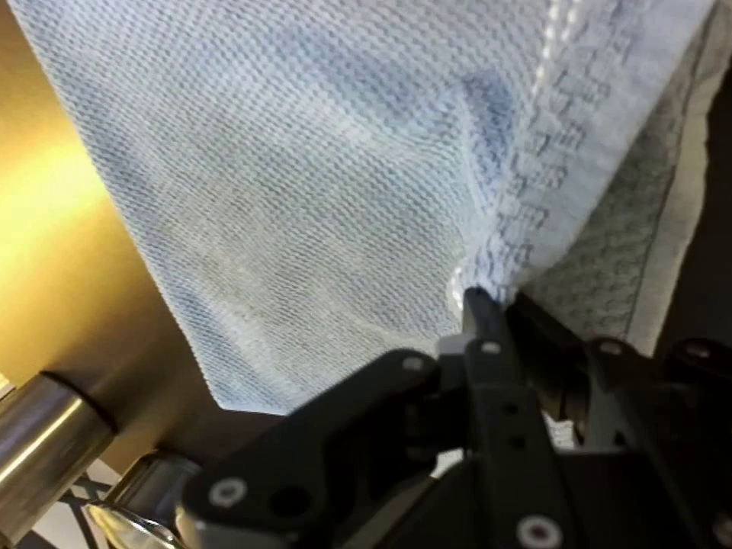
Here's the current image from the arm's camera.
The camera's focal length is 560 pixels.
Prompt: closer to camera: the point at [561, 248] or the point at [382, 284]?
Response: the point at [561, 248]

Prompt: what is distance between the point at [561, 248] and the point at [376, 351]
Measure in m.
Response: 0.20 meters

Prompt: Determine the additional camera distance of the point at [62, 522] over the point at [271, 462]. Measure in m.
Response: 1.24 meters

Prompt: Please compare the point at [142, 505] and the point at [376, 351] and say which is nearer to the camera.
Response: the point at [376, 351]

